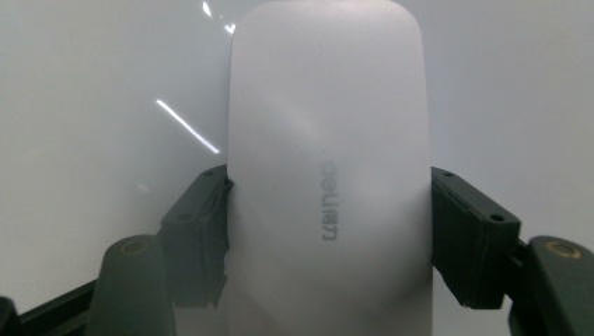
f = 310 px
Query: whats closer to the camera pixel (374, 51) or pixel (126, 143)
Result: pixel (374, 51)
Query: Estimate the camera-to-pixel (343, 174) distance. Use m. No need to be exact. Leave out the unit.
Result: 0.09
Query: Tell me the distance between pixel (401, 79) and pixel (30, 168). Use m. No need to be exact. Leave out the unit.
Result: 0.15
